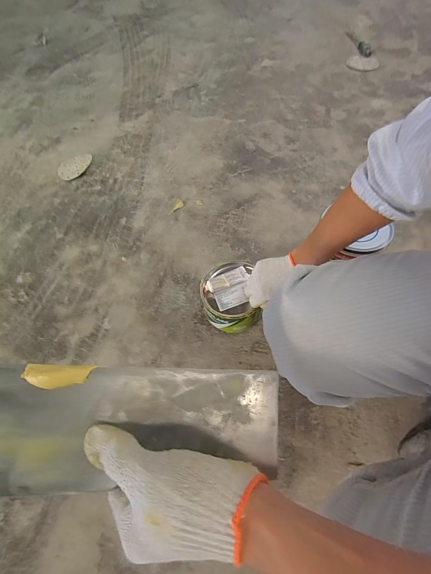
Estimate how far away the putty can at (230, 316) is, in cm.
64.0
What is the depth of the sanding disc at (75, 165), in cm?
98.5
